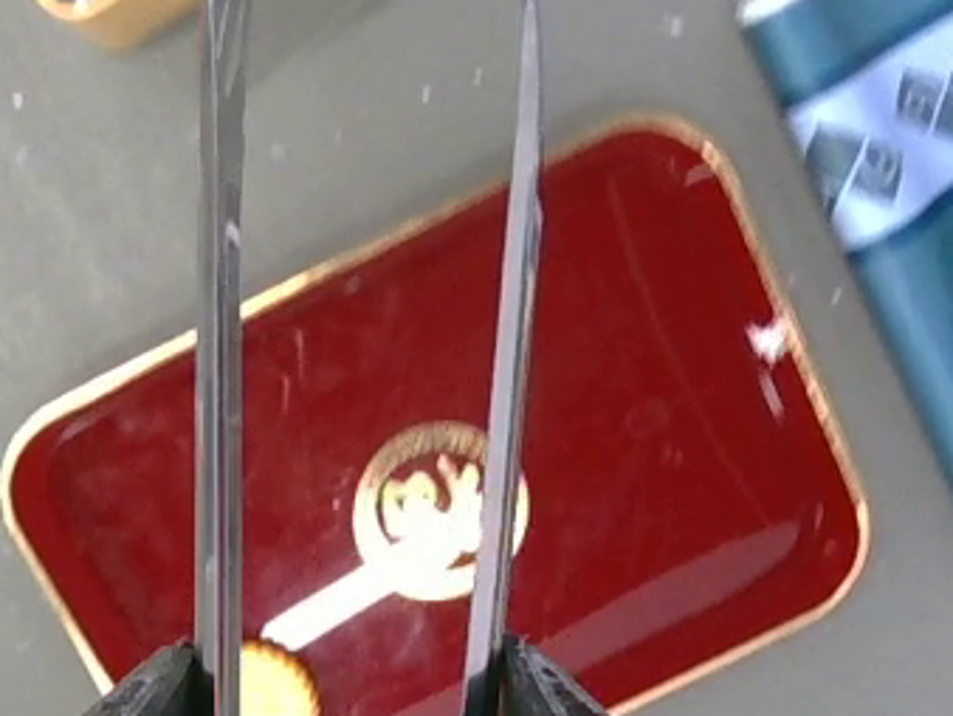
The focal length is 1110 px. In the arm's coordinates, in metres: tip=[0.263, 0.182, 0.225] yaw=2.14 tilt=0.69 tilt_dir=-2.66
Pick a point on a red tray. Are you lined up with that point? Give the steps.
Red tray: pixel (695, 508)
Spot straight below the gripper: (311, 463)
Offset right in the image ~ 0.125 m
Offset up in the image ~ -0.015 m
Image right, in the arm's axes = (cos(yaw), sin(yaw)) = (cos(2.14), sin(2.14)) = (-0.539, 0.842)
Image up, in the arm's axes = (-sin(yaw), cos(yaw)) = (-0.842, -0.539)
Move = offset right * image right + offset up * image up = 0.125 * (-0.539, 0.842) + (-0.015) * (-0.842, -0.539) = (-0.055, 0.113) m
Target = tip + move = (0.263, 0.182) + (-0.055, 0.113) = (0.208, 0.295) m
Distance to move = sqrt((-0.055)**2 + 0.113**2) = 0.126 m
Lined up (within 0.02 m)? 0.126 >= 0.02, so no
